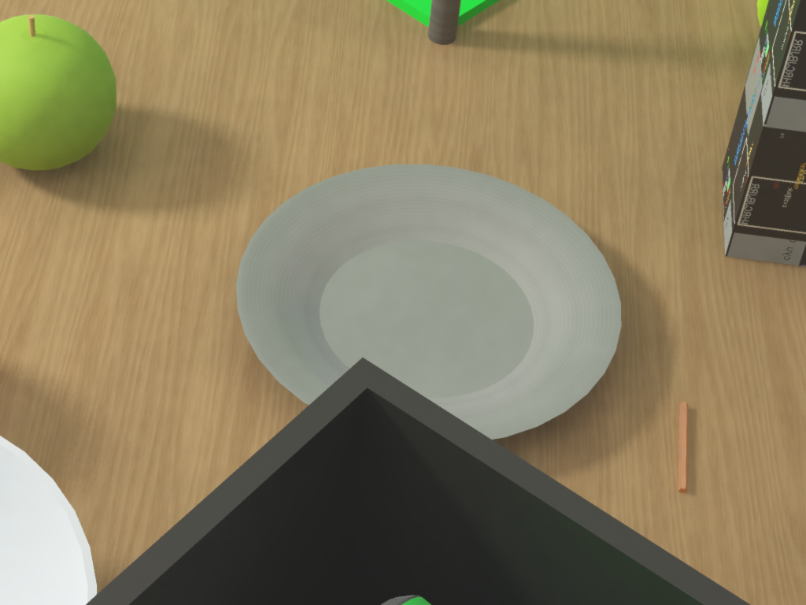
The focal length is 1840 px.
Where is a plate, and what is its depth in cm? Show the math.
Pixel: (432, 293)
Endpoints: (241, 259), (619, 330)
Span in pixels = √((619 - 241)² + (330 - 259)²) = 385 px
True span ≈ 16.7 cm
Depth = focal length · true span / span in pixels = 1840 · 16.7 / 385 = 79.8 cm
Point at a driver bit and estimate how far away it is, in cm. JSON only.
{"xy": [683, 447], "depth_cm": 76.8}
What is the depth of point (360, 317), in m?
0.804
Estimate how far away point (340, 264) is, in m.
0.824
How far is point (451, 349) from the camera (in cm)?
79.5
